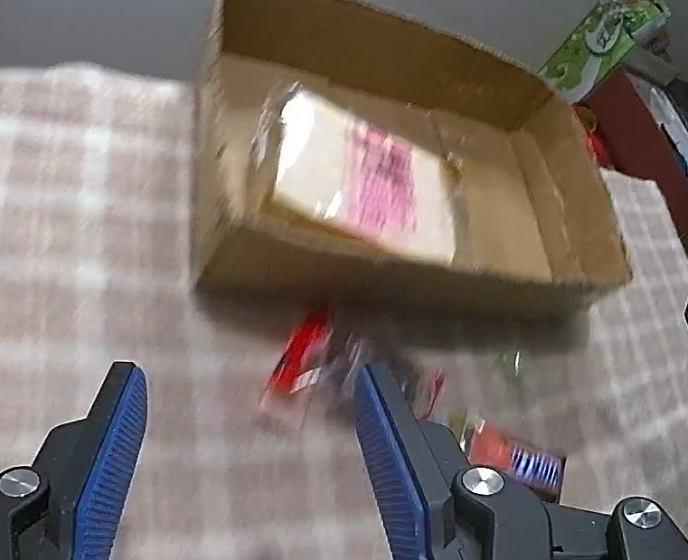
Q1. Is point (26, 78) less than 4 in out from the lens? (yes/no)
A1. No

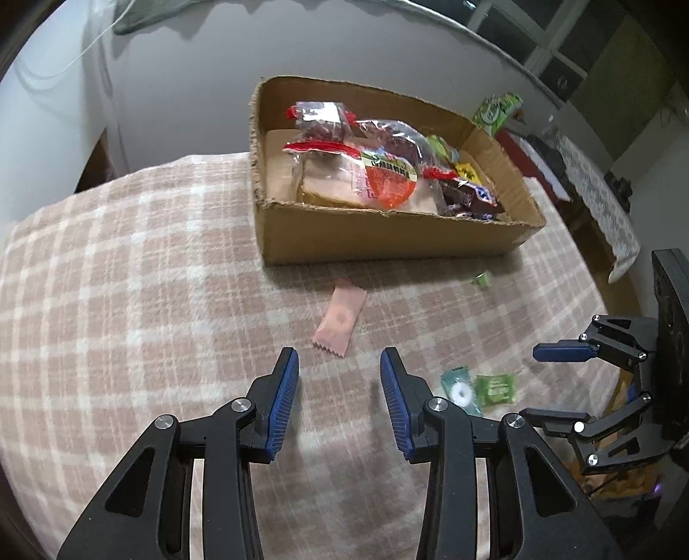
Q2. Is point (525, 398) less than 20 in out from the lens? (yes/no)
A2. Yes

